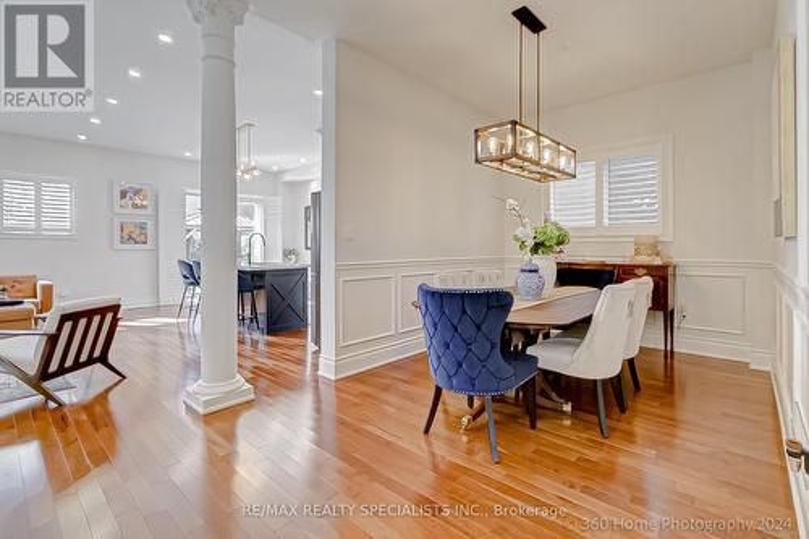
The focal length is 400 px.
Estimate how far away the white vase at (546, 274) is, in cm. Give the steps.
Edge pixels: (537, 255), (548, 295)
Physical size: about 34.3 cm
Apparent size = sqrt((548 - 537)^2 + (295 - 255)^2) = 41 px
Distance from the camera = focal length * physical size / apparent size = 400 * 34.3 / 41 = 334.6 cm
